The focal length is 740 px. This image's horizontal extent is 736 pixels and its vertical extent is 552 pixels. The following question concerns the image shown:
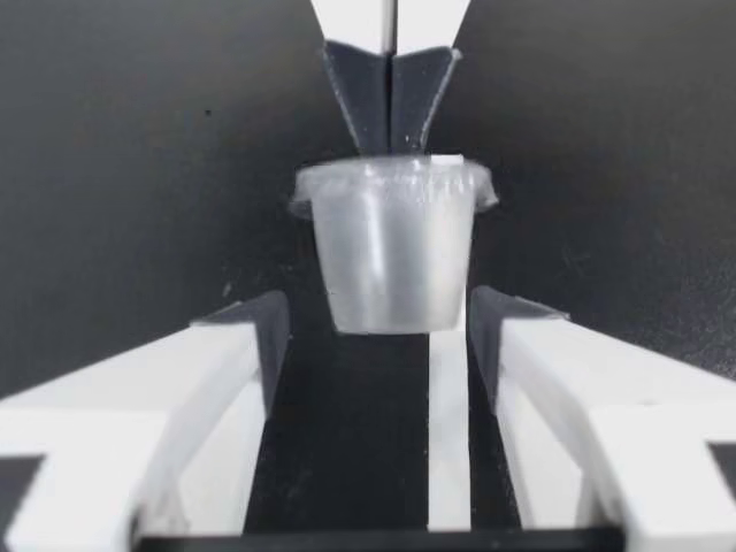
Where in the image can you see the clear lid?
(391, 173)

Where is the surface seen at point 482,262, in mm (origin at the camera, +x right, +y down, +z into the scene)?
(22, -2, 174)

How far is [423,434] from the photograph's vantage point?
158 mm

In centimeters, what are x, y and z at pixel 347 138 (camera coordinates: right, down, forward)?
(-1.1, -3.5, 19.0)

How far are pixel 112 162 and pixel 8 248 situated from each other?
0.033 m

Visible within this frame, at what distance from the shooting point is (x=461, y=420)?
0.159 m

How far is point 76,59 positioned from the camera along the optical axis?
204 millimetres

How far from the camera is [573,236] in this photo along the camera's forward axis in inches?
6.94

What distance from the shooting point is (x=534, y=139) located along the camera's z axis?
7.40 inches

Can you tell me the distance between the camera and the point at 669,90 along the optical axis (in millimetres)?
193

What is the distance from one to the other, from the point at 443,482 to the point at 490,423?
0.016 metres

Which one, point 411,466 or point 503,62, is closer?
point 411,466

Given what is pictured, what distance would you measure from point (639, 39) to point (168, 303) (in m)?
0.143

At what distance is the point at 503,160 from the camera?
186 millimetres

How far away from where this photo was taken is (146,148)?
191mm

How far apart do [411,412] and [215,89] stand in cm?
10.3

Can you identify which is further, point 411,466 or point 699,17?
point 699,17
